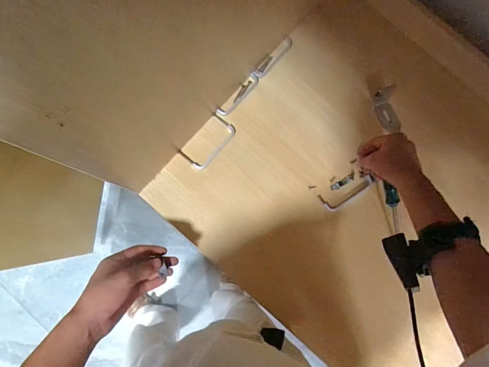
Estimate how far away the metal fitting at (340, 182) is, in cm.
58.4
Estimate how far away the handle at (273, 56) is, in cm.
61.2
